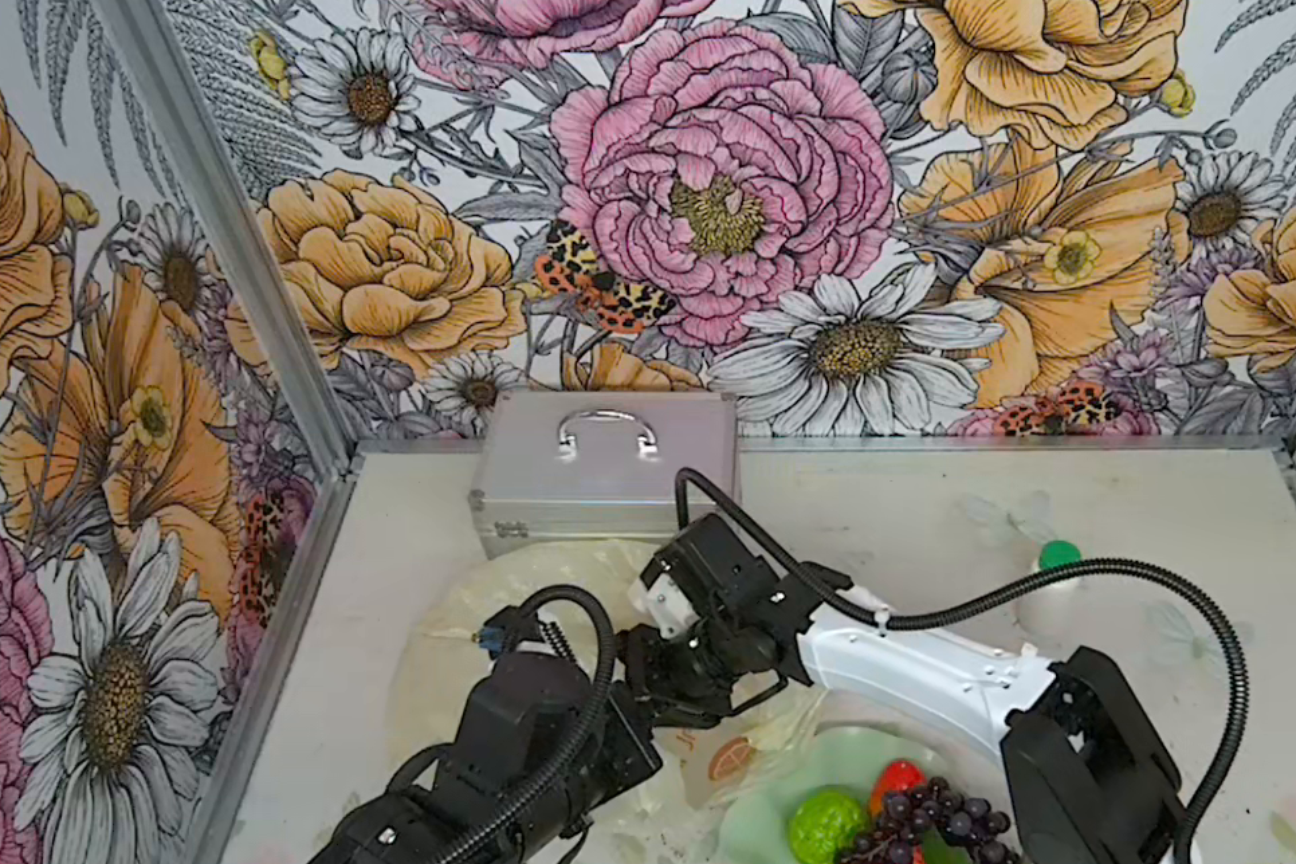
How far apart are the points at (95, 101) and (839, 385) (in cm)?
76.5
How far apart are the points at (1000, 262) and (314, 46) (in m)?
0.697
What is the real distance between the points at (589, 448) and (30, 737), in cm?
51.0
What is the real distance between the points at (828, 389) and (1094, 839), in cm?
75.2
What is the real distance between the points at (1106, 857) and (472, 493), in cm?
68.3
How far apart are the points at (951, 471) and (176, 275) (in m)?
0.837
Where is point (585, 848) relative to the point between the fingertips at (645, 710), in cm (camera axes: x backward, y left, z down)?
12.0, 2.3, 6.9
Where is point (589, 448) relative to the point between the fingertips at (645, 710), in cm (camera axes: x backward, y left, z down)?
-24.3, 8.9, -22.1
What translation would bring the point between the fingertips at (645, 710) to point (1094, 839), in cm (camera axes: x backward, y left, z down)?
19.3, -28.3, 4.1
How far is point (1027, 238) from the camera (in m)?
1.078
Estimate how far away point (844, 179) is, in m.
1.025
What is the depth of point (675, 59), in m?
0.935
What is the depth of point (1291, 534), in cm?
118.2
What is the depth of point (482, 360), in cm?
119.4
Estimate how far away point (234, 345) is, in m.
1.066
